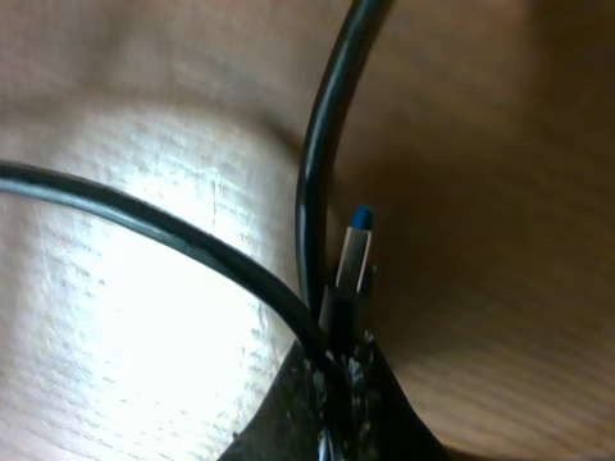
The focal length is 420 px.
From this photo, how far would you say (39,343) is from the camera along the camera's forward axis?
0.345 feet

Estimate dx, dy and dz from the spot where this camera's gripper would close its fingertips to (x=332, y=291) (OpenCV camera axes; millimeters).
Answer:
(2, -21, -7)

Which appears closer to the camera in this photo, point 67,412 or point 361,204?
point 361,204

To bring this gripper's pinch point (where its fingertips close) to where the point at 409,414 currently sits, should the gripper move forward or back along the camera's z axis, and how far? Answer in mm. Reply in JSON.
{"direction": "back", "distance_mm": 31}

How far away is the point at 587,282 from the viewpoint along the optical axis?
0.291ft

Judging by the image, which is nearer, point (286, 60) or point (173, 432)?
point (286, 60)

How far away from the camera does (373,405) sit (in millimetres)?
67

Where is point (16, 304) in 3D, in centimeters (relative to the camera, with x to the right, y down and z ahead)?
(-7.0, 1.8, 10.2)

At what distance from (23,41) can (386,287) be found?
89 millimetres

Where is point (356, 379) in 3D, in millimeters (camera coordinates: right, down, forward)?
(10, 29, 81)

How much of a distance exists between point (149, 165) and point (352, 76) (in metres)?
0.046

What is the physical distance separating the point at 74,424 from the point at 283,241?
0.078 meters

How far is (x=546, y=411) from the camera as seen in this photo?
0.328 ft

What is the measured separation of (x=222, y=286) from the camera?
0.315ft

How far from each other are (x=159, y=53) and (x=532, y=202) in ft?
0.265

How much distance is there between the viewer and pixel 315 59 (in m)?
0.079

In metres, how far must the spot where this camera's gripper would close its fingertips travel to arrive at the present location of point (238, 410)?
0.027

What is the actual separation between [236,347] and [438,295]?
0.162ft

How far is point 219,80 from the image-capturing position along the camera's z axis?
3.21 inches

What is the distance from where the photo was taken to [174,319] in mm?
100

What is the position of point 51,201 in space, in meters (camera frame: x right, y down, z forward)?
(-0.044, -0.005, 0.073)

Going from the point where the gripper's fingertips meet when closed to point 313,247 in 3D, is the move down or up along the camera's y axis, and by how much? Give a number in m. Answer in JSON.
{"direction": "up", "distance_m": 0.031}

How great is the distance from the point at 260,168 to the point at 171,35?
30 mm

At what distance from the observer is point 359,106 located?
3.20 inches
